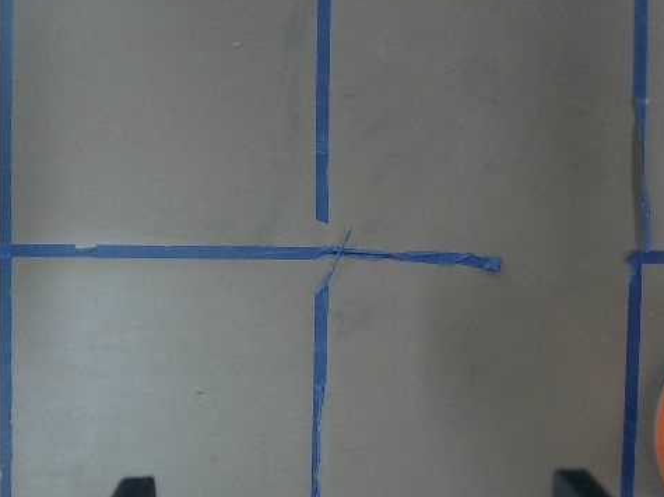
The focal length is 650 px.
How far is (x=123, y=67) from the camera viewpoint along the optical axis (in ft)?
1.60

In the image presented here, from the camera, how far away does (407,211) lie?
49.6cm

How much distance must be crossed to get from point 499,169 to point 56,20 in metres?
0.35

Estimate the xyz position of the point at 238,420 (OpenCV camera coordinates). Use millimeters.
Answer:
(-73, 134, 499)

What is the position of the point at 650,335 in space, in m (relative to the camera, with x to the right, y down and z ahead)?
(0.242, 0.066, 0.503)

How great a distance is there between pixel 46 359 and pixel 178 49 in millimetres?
259

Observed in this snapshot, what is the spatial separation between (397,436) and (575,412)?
13.7 centimetres

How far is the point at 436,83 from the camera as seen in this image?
1.617ft

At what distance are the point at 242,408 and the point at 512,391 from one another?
20.7 cm

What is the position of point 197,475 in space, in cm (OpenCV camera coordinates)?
(-10.4, 17.7, 49.9)

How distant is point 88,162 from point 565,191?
36.2 cm

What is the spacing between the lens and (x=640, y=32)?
1.624 feet

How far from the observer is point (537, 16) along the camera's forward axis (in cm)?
49.3

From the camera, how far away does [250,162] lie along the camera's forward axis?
49.2 centimetres

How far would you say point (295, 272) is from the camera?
1.626 feet

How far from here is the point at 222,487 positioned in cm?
50.0

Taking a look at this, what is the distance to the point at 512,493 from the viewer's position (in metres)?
0.51

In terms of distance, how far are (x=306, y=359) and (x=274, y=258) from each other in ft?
0.27
